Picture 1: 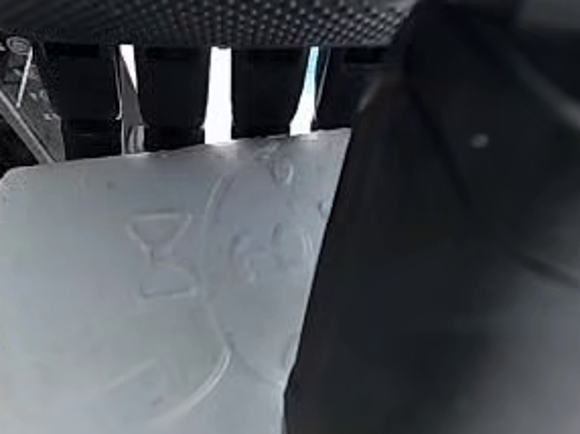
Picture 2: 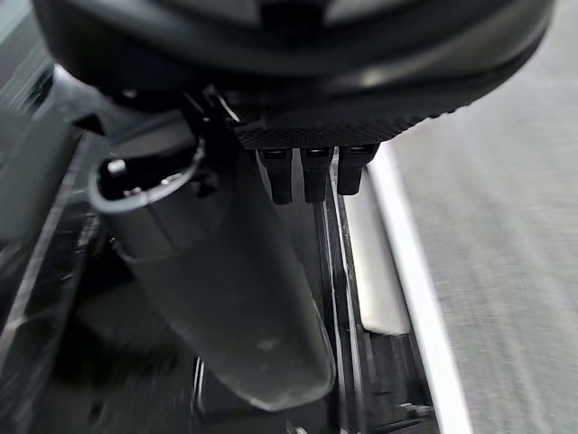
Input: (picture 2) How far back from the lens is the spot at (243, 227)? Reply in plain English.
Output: It's 6.1 centimeters away.
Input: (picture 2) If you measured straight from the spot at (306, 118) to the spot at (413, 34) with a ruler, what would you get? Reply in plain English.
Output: It's about 2.5 centimeters.
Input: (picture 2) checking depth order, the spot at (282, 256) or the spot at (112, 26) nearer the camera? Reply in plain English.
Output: The spot at (112, 26), I think.
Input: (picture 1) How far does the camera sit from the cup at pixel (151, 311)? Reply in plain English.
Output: 9.8 centimeters, roughly.
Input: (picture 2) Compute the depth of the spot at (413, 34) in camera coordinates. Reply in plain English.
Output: Roughly 4.7 centimeters.
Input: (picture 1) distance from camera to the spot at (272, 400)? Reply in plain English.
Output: The depth is 9.6 centimeters.
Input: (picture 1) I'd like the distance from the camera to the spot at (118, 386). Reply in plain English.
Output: Looks like 9.5 centimeters.
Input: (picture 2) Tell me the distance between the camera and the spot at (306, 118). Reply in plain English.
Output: 6.2 centimeters.
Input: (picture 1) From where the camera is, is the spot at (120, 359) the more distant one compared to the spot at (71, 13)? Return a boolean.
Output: True
